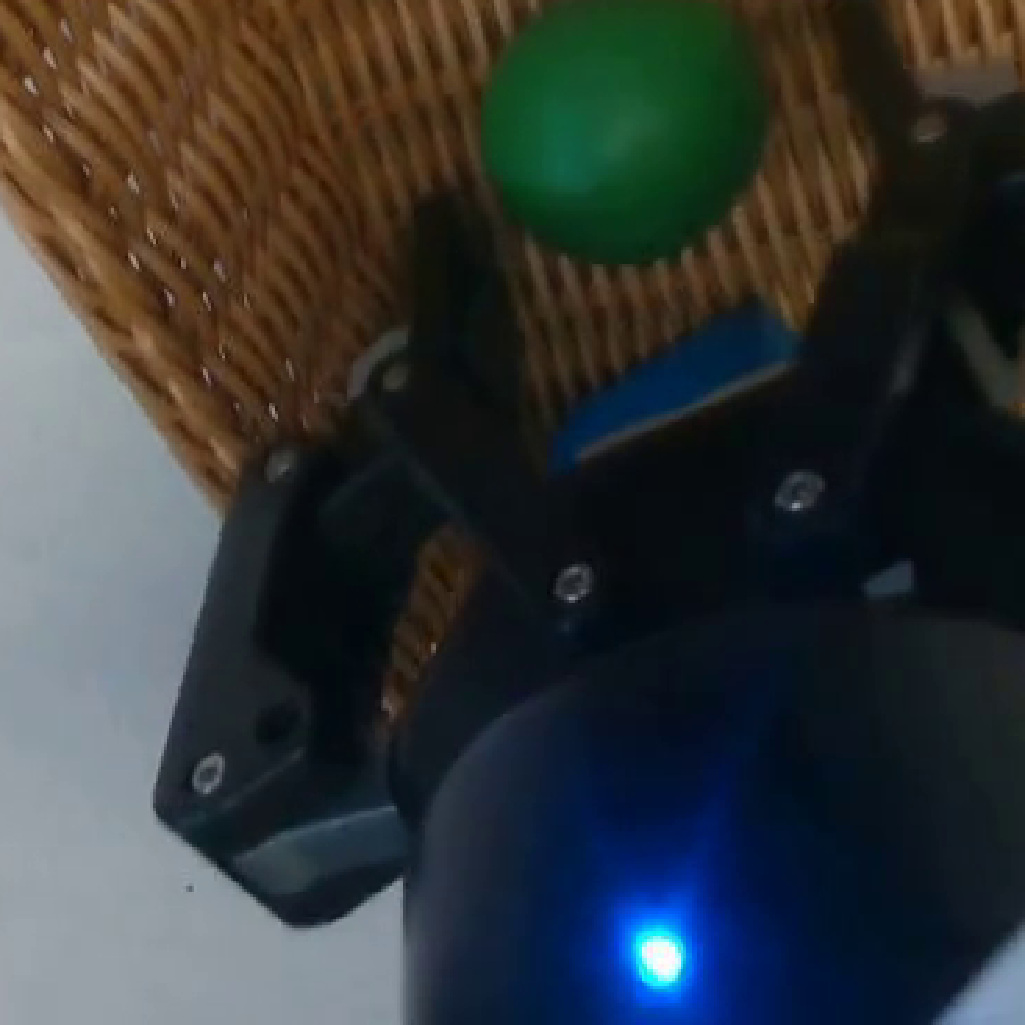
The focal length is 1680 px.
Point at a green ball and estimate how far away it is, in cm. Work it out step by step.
Position in the image: (626, 118)
Opposite edges: (479, 120), (770, 120)
Apparent size = 770 − 479 = 291 px
Physical size ≈ 4.4 cm
Distance from the camera = focal length × physical size ÷ apparent size = 1680 × 4.4 ÷ 291 = 25.4 cm
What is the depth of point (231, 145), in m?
0.277
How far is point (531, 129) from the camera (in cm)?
24.7
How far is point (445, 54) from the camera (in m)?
0.286
